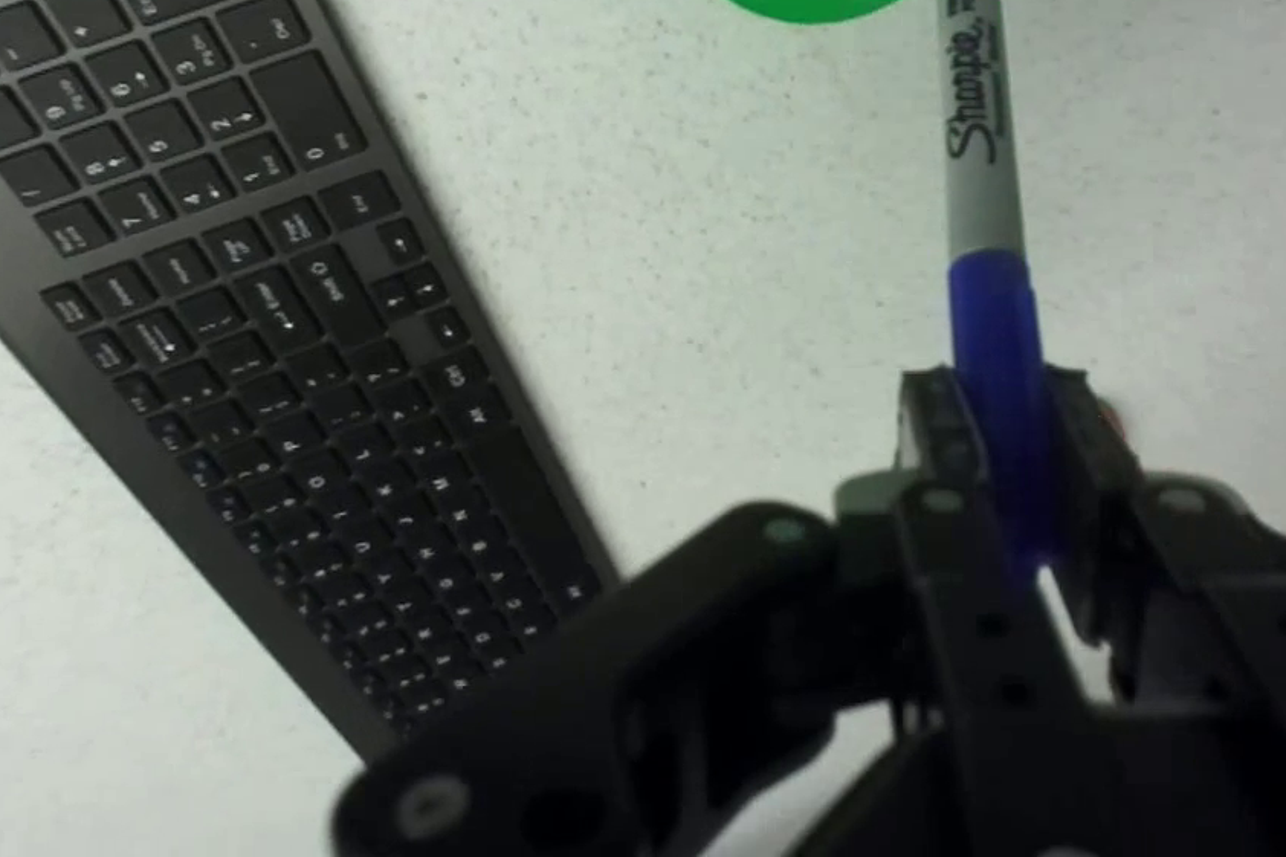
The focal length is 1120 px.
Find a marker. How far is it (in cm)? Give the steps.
Location: (995, 309)
Opposite edges: (948, 218), (1021, 209)
Size in pixels = √((1021 - 948)² + (218 - 209)²) = 74 px
Actual size ≈ 1.2 cm
Distance = focal length · actual size / size in pixels = 1120 · 1.2 / 74 = 18.2 cm
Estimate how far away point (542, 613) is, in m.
0.481
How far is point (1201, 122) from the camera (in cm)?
40.3
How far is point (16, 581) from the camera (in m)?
0.434
